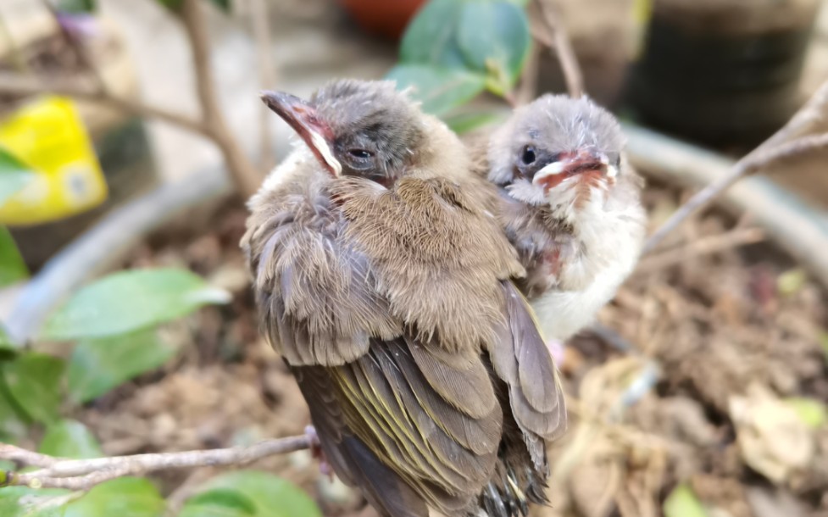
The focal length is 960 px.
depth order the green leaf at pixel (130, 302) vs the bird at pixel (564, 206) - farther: The green leaf
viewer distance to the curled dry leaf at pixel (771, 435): 29.1 cm
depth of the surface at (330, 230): 21.3 cm
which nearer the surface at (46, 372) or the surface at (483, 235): The surface at (483, 235)
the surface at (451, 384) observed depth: 19.8 cm
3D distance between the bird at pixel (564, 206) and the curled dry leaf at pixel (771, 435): 12.1 cm
